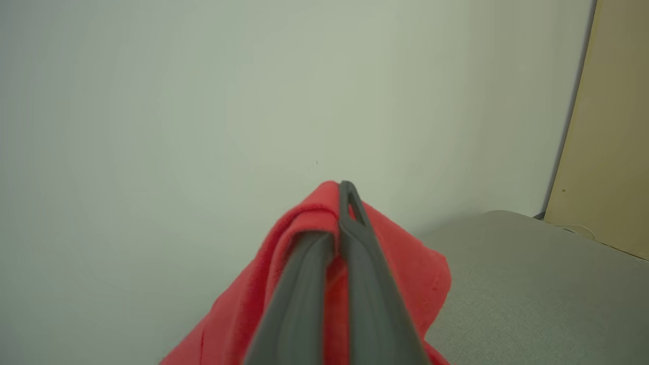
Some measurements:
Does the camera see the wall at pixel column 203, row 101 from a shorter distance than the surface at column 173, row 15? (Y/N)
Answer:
N
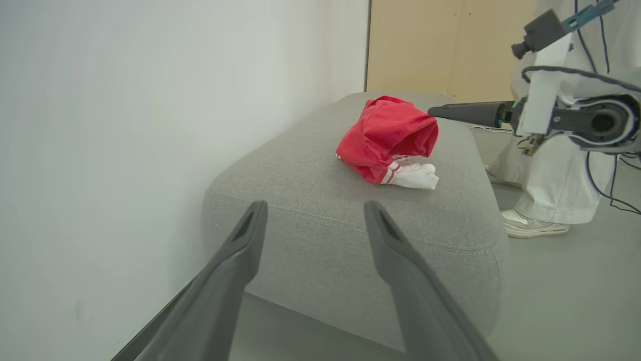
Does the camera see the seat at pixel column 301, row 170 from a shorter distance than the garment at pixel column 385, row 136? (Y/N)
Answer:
N
